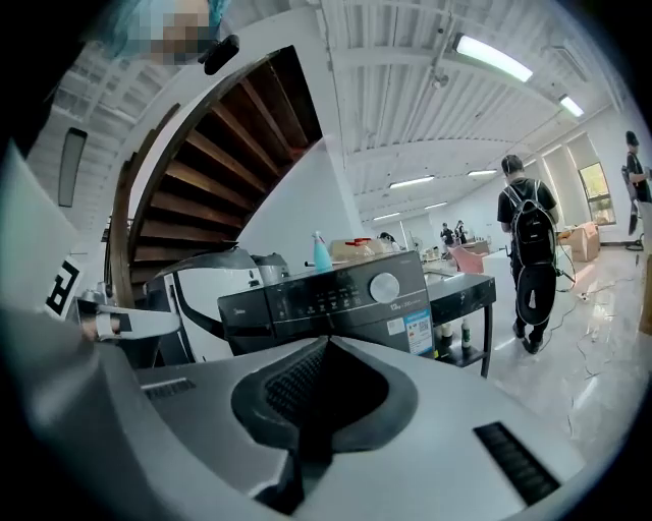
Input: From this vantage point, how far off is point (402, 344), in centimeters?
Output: approx. 31.6 centimeters
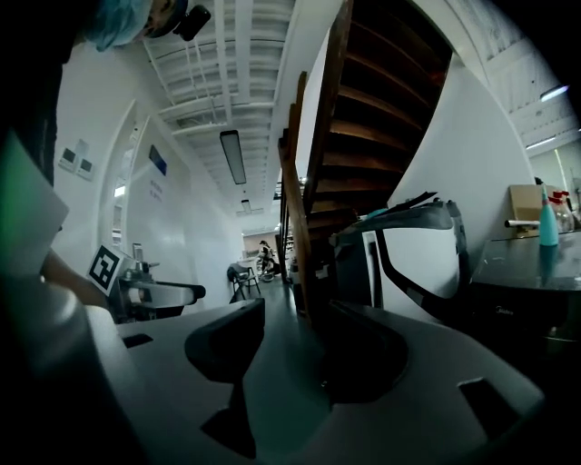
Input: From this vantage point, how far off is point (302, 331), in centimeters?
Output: approx. 141.1 centimeters
